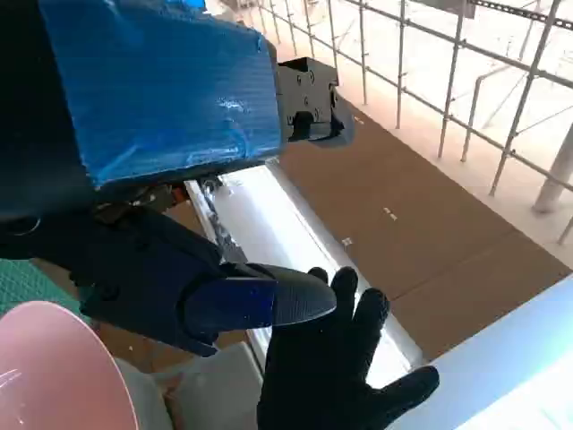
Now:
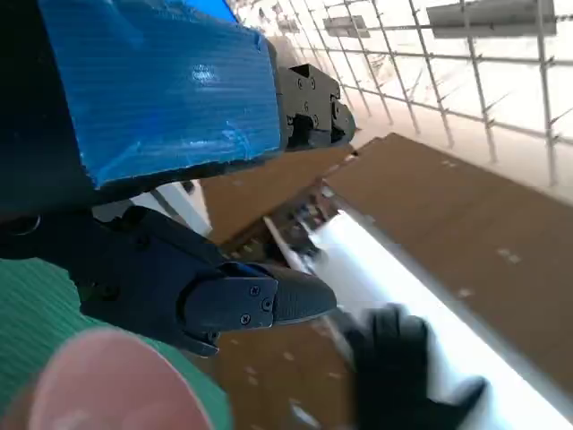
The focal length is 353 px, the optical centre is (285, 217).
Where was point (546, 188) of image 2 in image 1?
[433, 160]
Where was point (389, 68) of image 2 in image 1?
[323, 9]
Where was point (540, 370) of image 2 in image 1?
[392, 310]
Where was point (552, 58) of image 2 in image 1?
[465, 40]
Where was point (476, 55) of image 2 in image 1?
[405, 18]
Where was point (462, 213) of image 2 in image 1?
[361, 169]
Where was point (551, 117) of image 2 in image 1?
[451, 96]
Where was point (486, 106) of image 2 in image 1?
[402, 72]
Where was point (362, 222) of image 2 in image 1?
[268, 162]
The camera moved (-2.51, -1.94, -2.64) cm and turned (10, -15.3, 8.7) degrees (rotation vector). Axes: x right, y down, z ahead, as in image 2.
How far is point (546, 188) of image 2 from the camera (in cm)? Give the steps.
Match in image 1: (433, 160)
Lens distortion: small
Without the rotation = (433, 160) rotated by (-10, 15.3, -8.7) degrees = (548, 185)
Disparity in y = 185 - 188 = -3 px, too small to triangulate
Estimated depth ~ 256.2 cm
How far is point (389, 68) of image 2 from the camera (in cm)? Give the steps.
Match in image 1: (323, 9)
Lens distortion: small
Without the rotation = (323, 9) rotated by (-10, 15.3, -8.7) degrees = (388, 67)
Disparity in x = 388 - 389 = -1 px, too small to triangulate
Estimated depth ~ 406.3 cm
